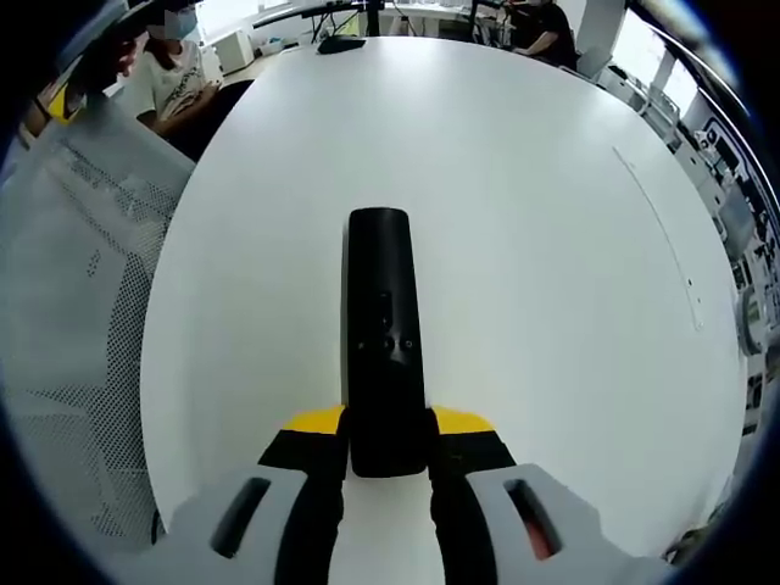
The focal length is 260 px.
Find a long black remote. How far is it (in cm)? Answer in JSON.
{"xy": [385, 386], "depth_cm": 11.4}
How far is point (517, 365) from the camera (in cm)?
12.8
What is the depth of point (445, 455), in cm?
6.8
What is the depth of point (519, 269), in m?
0.150
